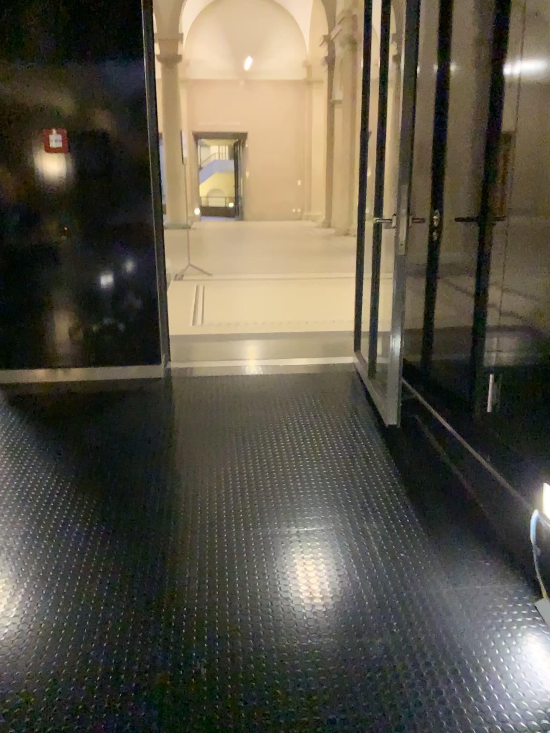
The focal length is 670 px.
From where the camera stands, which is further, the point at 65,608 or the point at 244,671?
the point at 65,608

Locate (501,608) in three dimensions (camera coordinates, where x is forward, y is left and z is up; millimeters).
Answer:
(2240, -755, -805)

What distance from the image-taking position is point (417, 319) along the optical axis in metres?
3.93

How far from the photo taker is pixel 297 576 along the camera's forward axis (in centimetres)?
240

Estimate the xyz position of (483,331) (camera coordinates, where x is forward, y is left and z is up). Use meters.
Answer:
(3.34, -1.04, 0.17)

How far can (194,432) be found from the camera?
140 inches

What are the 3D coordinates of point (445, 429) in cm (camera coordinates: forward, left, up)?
(331, -84, -31)

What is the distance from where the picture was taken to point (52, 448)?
3.40m

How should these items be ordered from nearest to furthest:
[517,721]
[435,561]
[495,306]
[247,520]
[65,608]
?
1. [517,721]
2. [65,608]
3. [435,561]
4. [247,520]
5. [495,306]

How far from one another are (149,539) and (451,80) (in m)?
2.74

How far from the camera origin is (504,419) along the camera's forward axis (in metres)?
3.37

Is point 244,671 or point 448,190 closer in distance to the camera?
point 244,671

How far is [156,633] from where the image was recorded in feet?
6.99

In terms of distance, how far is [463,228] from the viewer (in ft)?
12.0

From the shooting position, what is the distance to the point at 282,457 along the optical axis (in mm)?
3283

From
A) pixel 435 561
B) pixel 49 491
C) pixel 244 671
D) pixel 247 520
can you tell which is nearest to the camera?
pixel 244 671

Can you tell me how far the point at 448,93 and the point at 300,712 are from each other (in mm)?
3082

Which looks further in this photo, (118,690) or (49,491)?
(49,491)

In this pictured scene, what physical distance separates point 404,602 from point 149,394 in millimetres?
2264

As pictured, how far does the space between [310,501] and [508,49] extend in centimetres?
218

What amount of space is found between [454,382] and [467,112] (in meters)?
1.45

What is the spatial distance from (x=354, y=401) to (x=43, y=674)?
7.84ft

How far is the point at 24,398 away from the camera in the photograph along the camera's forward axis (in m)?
4.08
